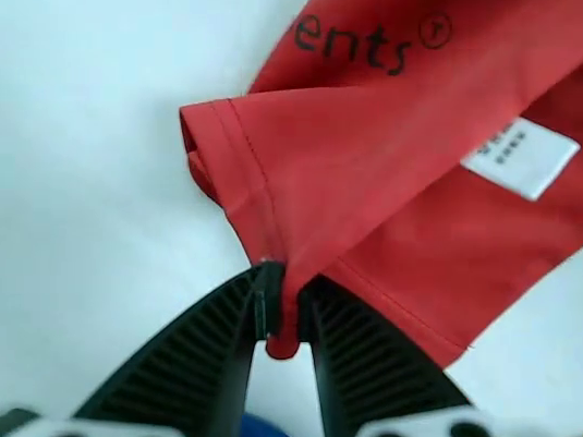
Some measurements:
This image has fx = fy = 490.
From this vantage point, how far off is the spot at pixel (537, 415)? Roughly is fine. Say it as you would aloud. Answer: Twenty-five centimetres.
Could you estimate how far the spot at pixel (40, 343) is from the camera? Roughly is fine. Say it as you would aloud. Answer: Twenty-eight centimetres.
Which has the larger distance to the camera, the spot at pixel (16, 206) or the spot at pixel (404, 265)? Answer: The spot at pixel (16, 206).
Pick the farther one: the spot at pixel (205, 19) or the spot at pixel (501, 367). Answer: The spot at pixel (501, 367).
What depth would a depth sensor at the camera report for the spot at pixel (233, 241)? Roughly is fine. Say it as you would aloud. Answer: Twenty-four centimetres.
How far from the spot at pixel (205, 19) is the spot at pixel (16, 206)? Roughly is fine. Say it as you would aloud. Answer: Thirteen centimetres.
